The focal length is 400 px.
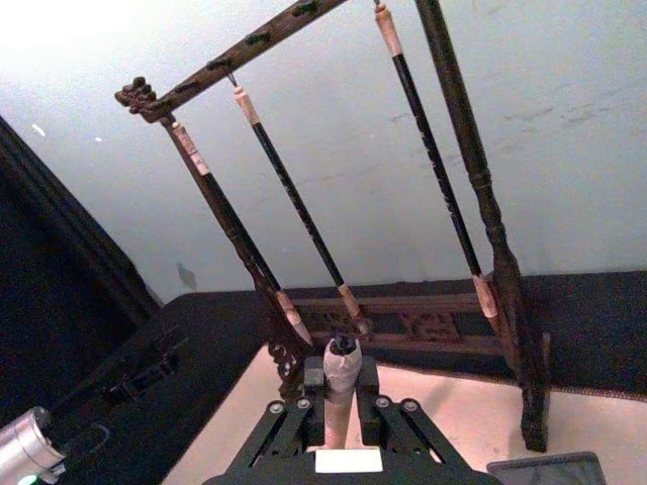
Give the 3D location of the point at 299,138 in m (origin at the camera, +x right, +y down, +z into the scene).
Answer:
(-0.027, -0.133, 0.508)

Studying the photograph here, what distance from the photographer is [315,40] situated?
0.418 metres

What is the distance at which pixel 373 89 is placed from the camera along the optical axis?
1.377 feet

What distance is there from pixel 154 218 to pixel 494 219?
0.713 meters

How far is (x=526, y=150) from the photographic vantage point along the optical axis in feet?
1.249

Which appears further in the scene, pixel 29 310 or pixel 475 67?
pixel 29 310

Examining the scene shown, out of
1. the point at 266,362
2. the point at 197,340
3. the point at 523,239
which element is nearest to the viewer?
the point at 523,239

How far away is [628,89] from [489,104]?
104 millimetres

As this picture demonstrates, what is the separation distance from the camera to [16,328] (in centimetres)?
82.9

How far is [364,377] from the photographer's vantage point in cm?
14.7

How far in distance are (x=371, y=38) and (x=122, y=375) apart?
1.358 ft

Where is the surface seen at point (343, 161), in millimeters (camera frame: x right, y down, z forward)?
(27, -102, 495)

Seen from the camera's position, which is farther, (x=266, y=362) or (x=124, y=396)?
(x=266, y=362)

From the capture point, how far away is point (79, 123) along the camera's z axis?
736 millimetres

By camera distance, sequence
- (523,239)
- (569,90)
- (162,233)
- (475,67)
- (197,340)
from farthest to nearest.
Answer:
1. (162,233)
2. (197,340)
3. (523,239)
4. (475,67)
5. (569,90)

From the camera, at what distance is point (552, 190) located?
390mm

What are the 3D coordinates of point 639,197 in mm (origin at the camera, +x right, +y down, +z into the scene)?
(287, -41, 356)

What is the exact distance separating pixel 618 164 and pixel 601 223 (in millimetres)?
64

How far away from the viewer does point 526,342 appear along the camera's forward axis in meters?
0.290

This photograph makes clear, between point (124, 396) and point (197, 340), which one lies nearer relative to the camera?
point (124, 396)

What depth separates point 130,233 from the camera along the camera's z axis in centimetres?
90.2

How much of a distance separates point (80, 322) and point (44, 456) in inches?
25.06

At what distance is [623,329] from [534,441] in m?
0.139
